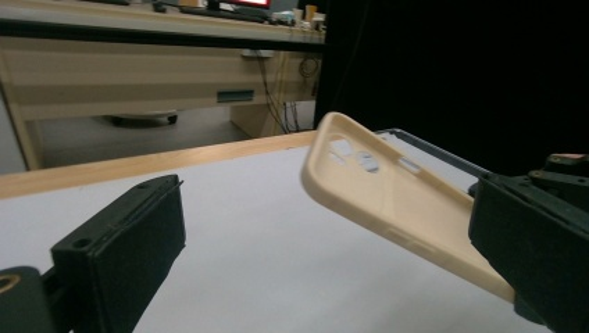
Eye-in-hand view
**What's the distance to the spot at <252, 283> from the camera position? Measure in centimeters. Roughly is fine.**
29

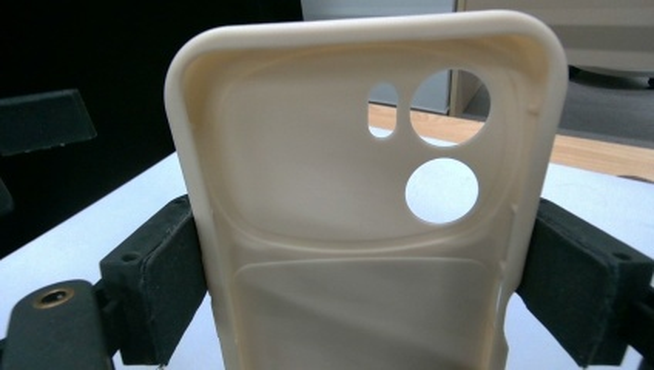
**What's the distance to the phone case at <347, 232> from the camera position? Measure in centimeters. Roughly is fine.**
8

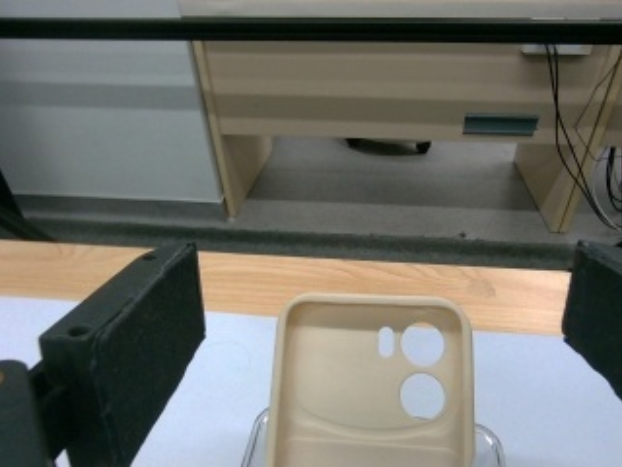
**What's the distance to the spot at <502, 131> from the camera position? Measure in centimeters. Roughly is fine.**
123

